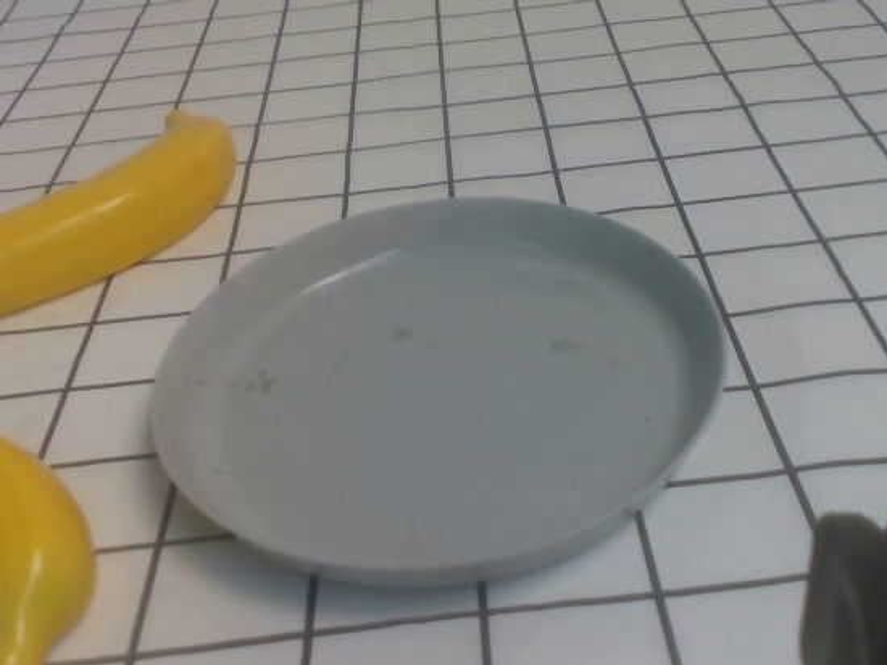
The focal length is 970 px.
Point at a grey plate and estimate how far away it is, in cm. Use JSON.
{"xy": [434, 378], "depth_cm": 33.4}
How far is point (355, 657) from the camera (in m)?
0.257
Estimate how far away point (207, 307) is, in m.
0.344
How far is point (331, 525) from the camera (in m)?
0.289
